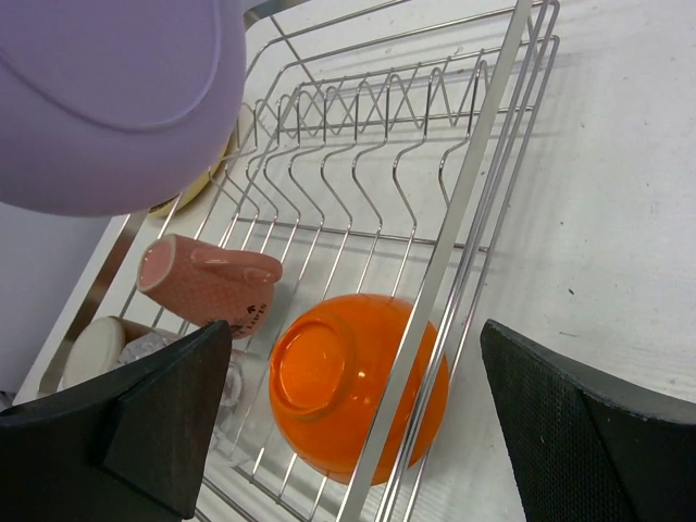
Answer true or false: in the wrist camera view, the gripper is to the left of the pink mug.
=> False.
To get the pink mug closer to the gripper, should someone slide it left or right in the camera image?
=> Right.
